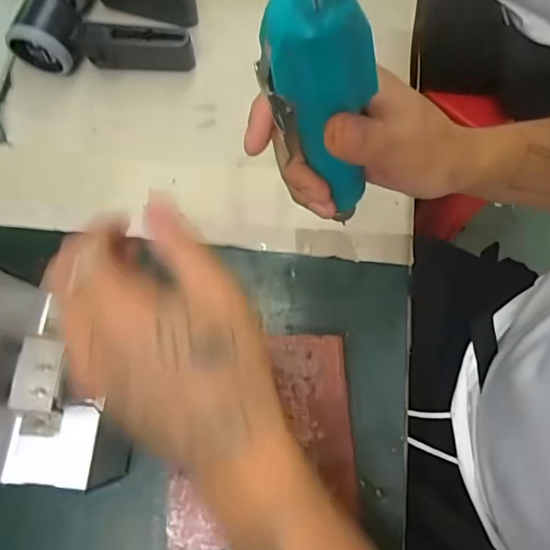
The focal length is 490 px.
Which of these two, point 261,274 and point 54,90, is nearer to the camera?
point 261,274

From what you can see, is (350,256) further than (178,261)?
Yes

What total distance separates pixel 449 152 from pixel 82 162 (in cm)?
34.5

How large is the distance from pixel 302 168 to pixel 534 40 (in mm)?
527

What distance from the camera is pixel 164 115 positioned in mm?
478

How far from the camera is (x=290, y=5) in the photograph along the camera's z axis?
0.596ft

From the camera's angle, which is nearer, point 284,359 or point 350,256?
point 284,359

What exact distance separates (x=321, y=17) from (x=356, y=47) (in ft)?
0.098

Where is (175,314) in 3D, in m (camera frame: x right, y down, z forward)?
(-0.048, 0.019, 0.245)

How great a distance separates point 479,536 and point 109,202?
18.20 inches

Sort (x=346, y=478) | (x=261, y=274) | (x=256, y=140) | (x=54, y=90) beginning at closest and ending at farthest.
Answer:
(x=256, y=140)
(x=346, y=478)
(x=261, y=274)
(x=54, y=90)

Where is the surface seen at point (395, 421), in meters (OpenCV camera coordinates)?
(0.097, 0.117, 0.401)

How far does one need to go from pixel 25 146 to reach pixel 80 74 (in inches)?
3.67

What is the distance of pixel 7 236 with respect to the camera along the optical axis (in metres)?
0.451

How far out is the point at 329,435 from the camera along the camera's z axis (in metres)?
0.356

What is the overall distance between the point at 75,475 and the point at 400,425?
23.8 centimetres

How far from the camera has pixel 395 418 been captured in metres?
0.403

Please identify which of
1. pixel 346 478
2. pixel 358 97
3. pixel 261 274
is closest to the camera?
pixel 358 97

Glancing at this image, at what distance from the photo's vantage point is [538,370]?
0.392 metres

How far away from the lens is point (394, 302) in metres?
0.430

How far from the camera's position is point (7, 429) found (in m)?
0.326

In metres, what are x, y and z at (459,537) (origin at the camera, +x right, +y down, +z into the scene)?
(0.171, 0.242, 0.468)

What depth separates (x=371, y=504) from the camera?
38.0cm
